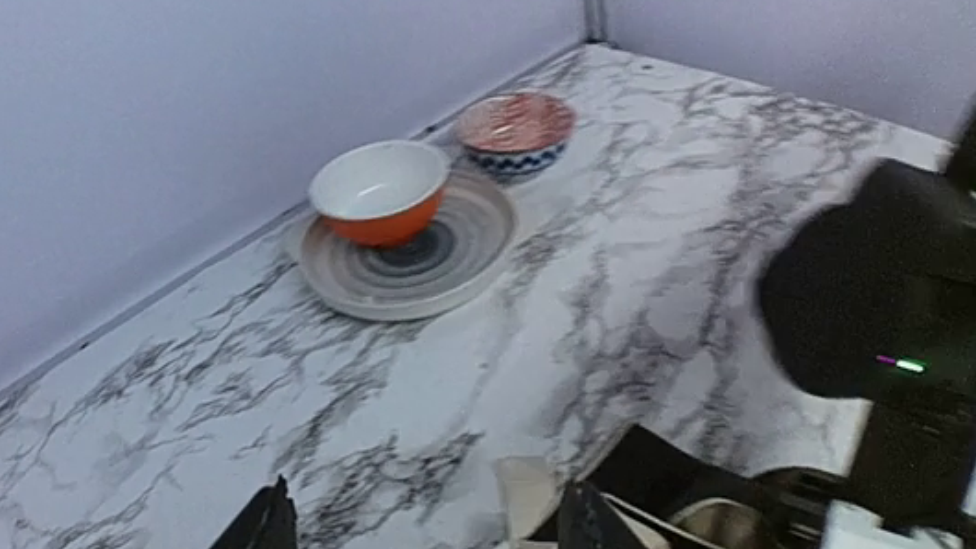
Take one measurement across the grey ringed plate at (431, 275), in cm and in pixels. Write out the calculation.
Physical size ≈ 17.7 cm
Edge pixels: (314, 289), (517, 219)
Size in the image = √((517 − 314)² + (289 − 219)²) = 215 px
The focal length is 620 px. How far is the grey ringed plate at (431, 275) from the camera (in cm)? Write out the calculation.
Depth = focal length × physical size ÷ size in the image = 620 × 17.7 ÷ 215 = 51.0 cm
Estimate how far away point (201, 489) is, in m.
0.365
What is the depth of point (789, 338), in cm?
16.2
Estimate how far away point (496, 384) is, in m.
0.402
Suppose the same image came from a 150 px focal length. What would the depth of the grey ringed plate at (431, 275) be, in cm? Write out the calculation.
Depth = focal length × physical size ÷ size in the image = 150 × 17.7 ÷ 215 = 12.3 cm
